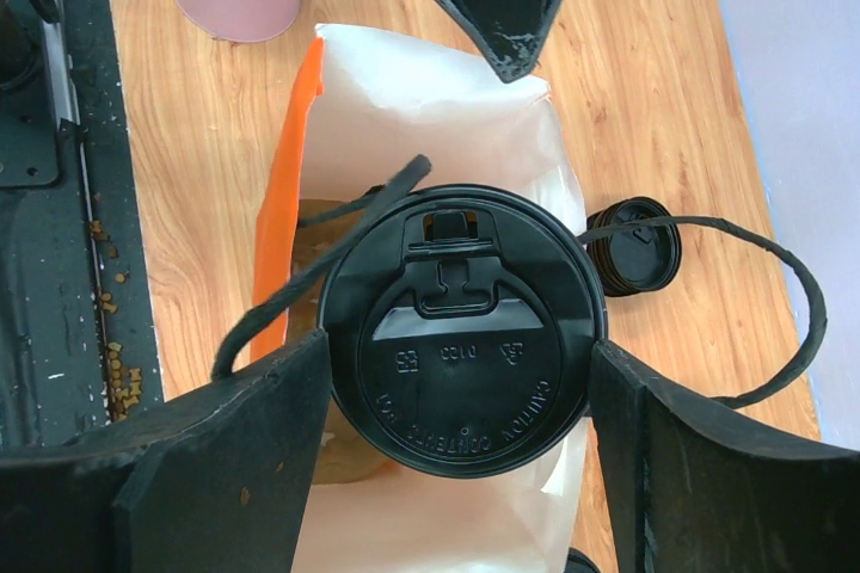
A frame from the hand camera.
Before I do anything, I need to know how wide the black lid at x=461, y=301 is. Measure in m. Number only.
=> 0.082
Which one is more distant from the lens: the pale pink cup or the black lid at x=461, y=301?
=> pale pink cup
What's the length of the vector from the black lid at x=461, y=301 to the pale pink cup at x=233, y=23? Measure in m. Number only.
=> 0.414
